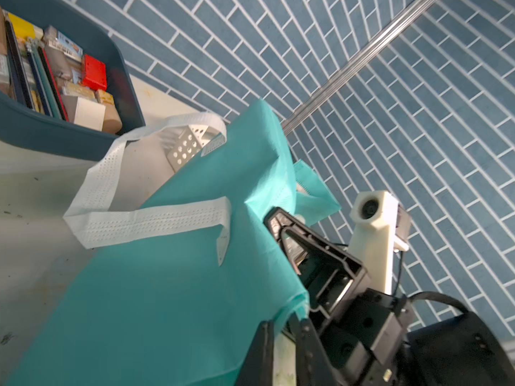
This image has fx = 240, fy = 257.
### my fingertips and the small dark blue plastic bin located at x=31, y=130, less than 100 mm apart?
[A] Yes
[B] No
[B] No

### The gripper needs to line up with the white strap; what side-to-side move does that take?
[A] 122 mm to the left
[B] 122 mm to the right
[A] 122 mm to the left

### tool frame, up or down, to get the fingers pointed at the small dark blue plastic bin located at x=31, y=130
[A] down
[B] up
[B] up

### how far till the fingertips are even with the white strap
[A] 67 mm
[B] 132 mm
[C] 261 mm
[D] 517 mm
[A] 67 mm

